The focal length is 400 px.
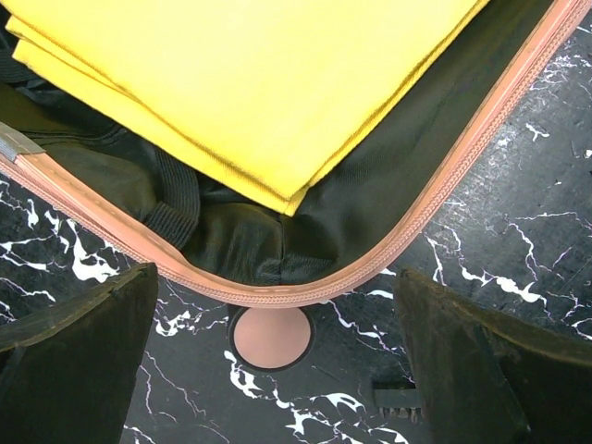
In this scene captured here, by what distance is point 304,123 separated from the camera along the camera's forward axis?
9.12 inches

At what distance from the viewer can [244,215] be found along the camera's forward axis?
0.225 m

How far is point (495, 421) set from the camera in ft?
0.267

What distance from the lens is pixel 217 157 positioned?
9.51 inches

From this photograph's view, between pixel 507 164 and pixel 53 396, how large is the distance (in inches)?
10.79

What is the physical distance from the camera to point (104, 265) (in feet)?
0.999

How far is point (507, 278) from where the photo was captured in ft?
0.890

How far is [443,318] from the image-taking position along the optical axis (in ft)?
0.348

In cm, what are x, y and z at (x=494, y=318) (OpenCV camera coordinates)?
(4.7, 2.3, 9.7)

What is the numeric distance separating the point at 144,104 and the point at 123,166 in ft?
0.152

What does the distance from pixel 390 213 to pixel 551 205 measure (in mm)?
150

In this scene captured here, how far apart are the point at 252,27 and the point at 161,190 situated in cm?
10.7

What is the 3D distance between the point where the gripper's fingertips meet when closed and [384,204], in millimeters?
71

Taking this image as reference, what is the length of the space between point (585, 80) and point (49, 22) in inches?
13.27

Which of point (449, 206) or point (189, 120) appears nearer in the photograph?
point (189, 120)

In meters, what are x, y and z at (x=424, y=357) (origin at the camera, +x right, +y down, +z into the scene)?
(0.038, 0.040, 0.119)

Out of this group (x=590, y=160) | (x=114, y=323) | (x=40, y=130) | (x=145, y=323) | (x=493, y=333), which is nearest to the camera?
(x=493, y=333)

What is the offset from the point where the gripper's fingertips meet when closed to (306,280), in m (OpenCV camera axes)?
(0.013, 0.009, 0.040)

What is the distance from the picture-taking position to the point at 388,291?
281 mm

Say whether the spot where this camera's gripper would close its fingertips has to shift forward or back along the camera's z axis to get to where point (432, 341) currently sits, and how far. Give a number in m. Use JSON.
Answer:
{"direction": "back", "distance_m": 0.035}

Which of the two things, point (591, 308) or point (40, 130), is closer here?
point (40, 130)

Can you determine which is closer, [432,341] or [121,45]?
[432,341]

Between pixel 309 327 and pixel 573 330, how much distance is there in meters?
0.179

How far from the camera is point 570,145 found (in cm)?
25.9

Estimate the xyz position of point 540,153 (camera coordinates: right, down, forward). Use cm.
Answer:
(15.7, -4.4, 26.2)

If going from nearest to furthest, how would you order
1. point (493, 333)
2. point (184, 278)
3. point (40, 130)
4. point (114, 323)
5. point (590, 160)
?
point (493, 333)
point (114, 323)
point (184, 278)
point (40, 130)
point (590, 160)

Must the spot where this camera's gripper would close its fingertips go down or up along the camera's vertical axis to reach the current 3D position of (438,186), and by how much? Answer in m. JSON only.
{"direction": "up", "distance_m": 0.033}
